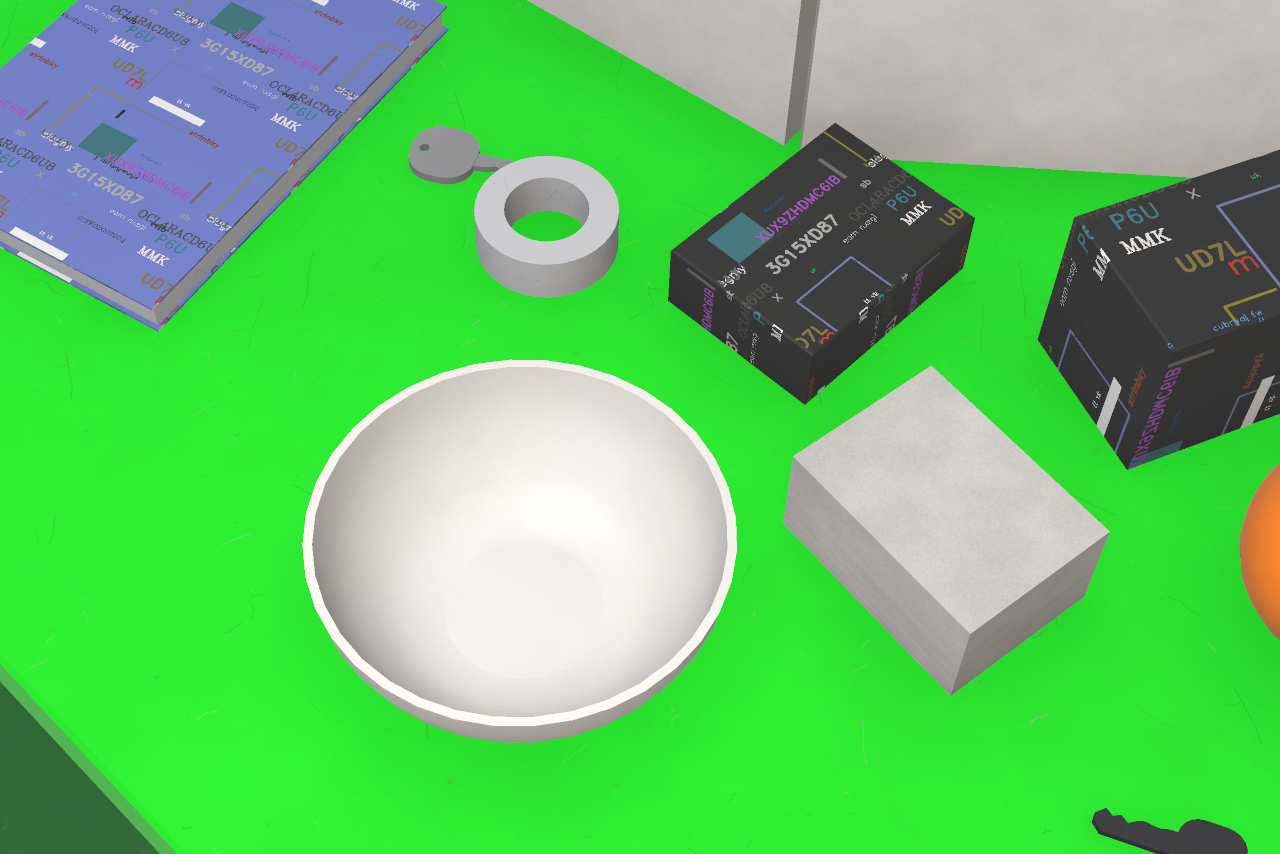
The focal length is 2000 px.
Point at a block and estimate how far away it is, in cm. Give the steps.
Position in the image: (942, 528)
Endpoints: (845, 423), (1042, 627)
Size in pixels = sqrt((1042 - 845)^2 + (627 - 423)^2) = 284 px
Physical size ≈ 9.4 cm
Depth = focal length * physical size / size in pixels = 2000 * 9.4 / 284 = 66.2 cm
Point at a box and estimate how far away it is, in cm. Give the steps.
Position in the image: (819, 261)
Endpoints: (722, 341), (912, 176)
Size in pixels = sqrt((912 - 722)^2 + (341 - 176)^2) = 252 px
Physical size ≈ 9.6 cm
Depth = focal length * physical size / size in pixels = 2000 * 9.6 / 252 = 76.2 cm
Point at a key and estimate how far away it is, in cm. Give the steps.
Position in the image: (449, 156)
Endpoints: (410, 148), (501, 166)
Size in pixels = sqrt((501 - 410)^2 + (166 - 148)^2) = 93 px
Physical size ≈ 3.7 cm
Depth = focal length * physical size / size in pixels = 2000 * 3.7 / 93 = 79.6 cm
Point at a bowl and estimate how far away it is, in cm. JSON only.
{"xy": [520, 549], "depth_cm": 68.1}
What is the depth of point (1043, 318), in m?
0.751
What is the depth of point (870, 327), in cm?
72.6
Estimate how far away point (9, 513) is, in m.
0.690
